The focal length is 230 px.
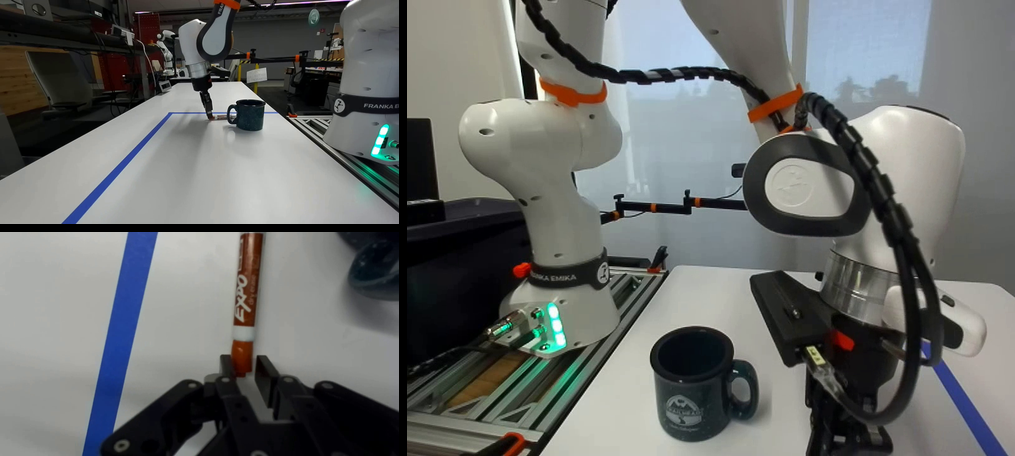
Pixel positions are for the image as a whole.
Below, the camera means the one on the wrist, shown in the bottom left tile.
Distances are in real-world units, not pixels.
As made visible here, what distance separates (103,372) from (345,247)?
215 millimetres

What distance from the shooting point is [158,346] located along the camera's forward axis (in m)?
0.191

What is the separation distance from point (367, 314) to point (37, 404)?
11.34 inches

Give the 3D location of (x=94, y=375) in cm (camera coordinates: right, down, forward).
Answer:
(-9.3, 2.7, 20.1)

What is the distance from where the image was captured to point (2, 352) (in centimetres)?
20.7

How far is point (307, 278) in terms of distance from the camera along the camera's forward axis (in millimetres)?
173

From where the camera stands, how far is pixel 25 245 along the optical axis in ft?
0.628

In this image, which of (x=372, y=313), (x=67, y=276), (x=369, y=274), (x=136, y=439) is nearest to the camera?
(x=136, y=439)

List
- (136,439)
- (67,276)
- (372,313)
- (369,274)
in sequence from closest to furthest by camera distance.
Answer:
(136,439), (369,274), (372,313), (67,276)

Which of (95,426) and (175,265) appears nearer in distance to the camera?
(175,265)

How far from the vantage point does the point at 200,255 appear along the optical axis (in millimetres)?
178

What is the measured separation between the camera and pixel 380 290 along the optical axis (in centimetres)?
12.6

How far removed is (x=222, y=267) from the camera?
0.178 metres

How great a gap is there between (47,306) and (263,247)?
0.184 m

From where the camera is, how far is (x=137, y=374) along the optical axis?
0.644 ft

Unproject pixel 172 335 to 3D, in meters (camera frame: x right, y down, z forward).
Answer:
(-0.023, -0.008, 0.189)

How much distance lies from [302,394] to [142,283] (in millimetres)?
143

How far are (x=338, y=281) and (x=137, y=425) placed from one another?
0.558 feet

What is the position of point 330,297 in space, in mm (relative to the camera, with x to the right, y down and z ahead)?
(98, -36, 173)

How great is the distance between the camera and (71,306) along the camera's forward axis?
19.4cm

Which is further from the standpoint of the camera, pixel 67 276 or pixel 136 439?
pixel 67 276

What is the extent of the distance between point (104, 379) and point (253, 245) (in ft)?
0.529

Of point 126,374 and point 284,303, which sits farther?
point 126,374
